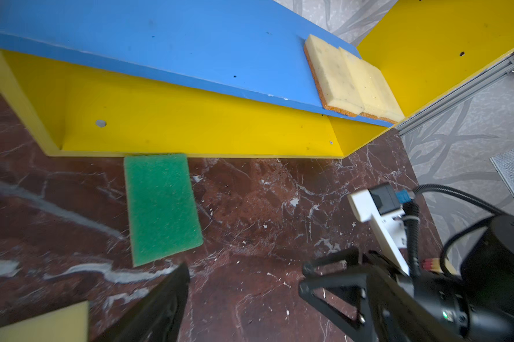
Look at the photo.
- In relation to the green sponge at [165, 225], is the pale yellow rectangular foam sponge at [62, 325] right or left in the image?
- left
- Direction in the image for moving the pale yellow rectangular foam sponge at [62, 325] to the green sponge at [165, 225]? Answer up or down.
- up
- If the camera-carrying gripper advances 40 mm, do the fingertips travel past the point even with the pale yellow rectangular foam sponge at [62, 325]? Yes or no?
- yes
